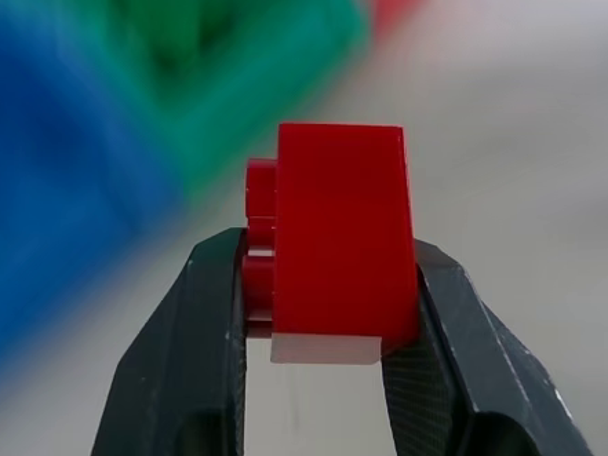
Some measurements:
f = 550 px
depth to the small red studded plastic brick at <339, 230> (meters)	0.077
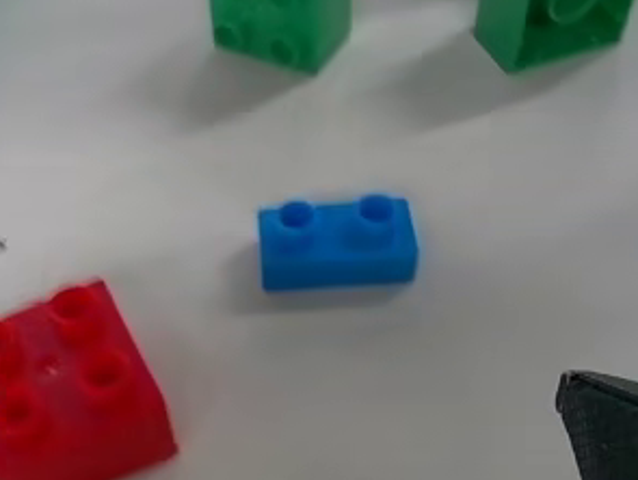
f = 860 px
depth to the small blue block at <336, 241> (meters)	0.173
